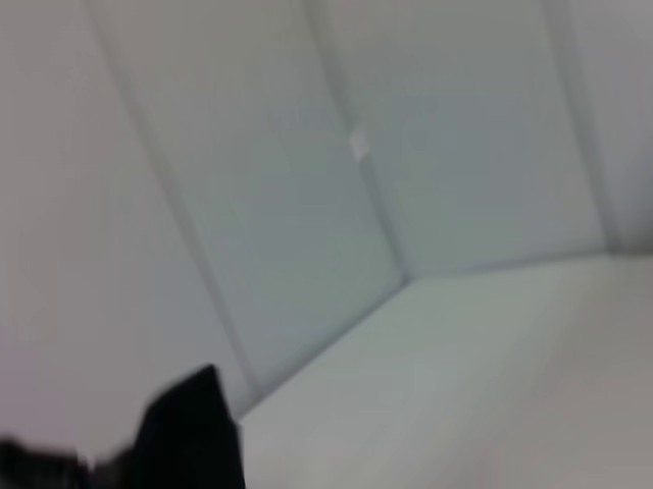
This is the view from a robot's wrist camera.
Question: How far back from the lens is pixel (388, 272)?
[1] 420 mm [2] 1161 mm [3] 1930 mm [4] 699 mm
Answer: 2

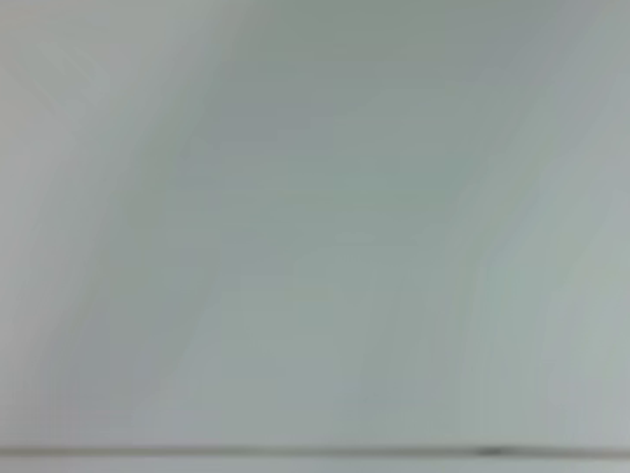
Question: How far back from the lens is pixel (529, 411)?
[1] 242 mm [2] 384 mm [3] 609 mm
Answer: 2

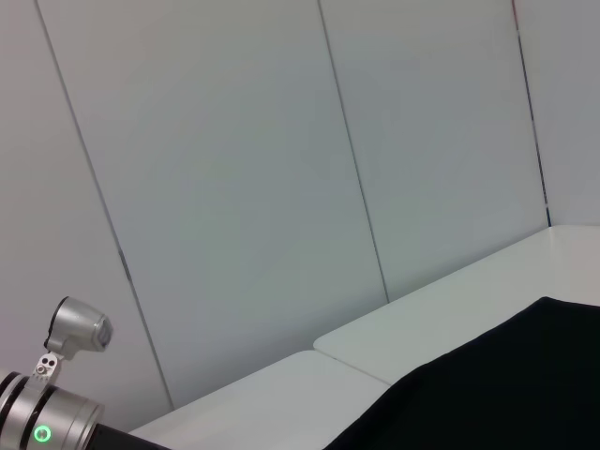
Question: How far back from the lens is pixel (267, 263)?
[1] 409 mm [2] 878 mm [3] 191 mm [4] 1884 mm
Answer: 2

